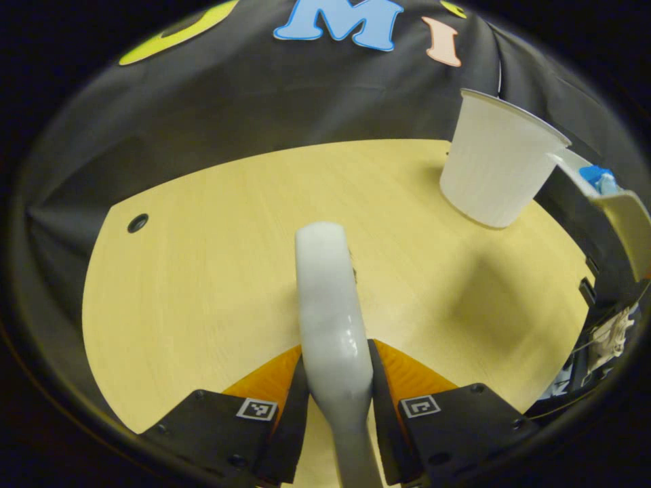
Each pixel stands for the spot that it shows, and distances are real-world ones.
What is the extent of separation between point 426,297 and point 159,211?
51.5cm

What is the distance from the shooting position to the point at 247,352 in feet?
0.669

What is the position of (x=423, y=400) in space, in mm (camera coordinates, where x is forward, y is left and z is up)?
(60, -40, -74)

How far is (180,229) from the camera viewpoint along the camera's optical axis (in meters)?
0.311

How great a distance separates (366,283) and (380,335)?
0.250 ft

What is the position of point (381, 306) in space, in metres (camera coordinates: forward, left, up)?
(0.244, -0.067, -0.086)

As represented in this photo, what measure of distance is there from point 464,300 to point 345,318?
0.741ft

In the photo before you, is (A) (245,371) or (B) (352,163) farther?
(B) (352,163)

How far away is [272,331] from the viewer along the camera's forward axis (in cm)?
22.2

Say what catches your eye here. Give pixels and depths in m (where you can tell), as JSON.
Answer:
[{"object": "dustpan", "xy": [624, 217]}, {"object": "bin", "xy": [500, 166], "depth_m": 0.246}, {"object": "pale broom handle", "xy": [330, 292], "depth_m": 0.127}, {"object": "round wooden table", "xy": [207, 270], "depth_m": 0.262}]

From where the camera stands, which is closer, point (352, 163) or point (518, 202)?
point (518, 202)

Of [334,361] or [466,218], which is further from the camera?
[466,218]

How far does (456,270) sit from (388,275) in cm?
11.2

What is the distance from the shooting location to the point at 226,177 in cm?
41.8

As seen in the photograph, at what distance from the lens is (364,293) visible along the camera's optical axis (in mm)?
255

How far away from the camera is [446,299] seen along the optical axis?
247 millimetres

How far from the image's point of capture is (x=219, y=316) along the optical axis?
22.7cm

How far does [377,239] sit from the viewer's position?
30.8 cm
